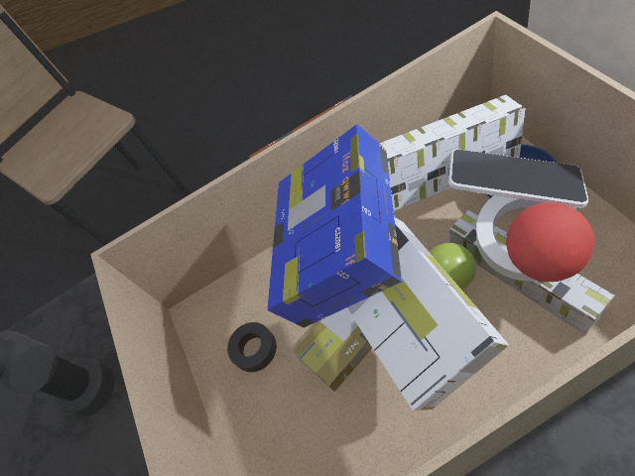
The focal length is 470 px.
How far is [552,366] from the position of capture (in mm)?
531

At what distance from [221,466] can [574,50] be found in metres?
0.909

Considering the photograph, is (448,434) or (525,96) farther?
(525,96)

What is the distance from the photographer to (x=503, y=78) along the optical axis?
0.669m

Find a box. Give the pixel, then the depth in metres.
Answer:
(426, 328), 0.426 metres

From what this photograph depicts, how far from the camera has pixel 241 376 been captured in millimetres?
623

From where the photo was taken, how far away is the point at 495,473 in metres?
0.495

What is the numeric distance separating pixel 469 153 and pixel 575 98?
5.43 inches

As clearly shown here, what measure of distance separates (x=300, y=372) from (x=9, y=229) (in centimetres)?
224.8

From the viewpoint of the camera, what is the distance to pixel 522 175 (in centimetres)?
54.5

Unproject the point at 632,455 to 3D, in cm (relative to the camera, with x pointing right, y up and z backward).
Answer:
(31.4, -21.7, -47.2)

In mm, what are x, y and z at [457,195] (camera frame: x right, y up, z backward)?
(202, 61, -681)

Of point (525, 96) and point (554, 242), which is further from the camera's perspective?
point (525, 96)

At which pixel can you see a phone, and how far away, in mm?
(517,178), 541 mm

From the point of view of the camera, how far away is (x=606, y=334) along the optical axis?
1.750 ft

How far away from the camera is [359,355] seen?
57.7cm

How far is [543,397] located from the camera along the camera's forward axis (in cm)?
36.8

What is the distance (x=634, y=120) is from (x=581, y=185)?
83mm

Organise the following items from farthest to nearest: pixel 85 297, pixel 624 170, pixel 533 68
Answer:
pixel 85 297, pixel 533 68, pixel 624 170
